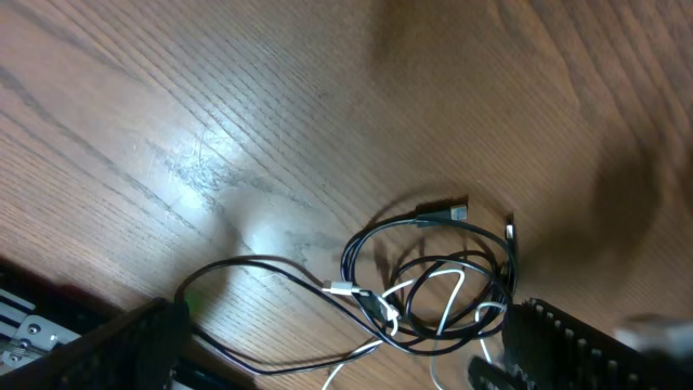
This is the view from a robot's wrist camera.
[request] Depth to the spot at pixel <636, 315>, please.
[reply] 33.2 cm
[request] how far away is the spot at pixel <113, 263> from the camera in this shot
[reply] 29.2 cm
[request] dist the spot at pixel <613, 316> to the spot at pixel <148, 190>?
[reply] 42.7 cm
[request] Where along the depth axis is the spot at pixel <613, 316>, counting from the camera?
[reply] 33.1 cm
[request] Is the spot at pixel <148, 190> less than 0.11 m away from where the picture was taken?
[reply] Nope
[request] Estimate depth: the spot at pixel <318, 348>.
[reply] 33.7 cm
